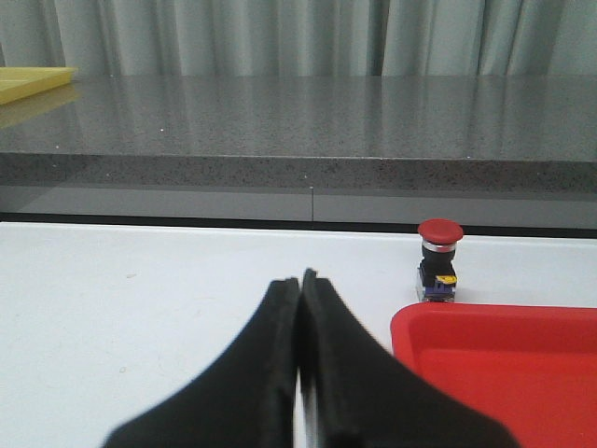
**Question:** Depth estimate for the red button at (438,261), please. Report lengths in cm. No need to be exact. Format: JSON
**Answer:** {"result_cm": 41}

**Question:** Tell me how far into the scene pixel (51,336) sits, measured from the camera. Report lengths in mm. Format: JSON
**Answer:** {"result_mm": 402}

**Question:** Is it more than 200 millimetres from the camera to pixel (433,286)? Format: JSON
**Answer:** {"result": true}

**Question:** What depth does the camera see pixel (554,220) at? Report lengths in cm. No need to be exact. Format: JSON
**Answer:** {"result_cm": 54}

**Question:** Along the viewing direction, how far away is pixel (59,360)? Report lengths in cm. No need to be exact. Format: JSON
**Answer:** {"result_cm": 37}

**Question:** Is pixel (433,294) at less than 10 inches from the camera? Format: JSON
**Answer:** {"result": false}

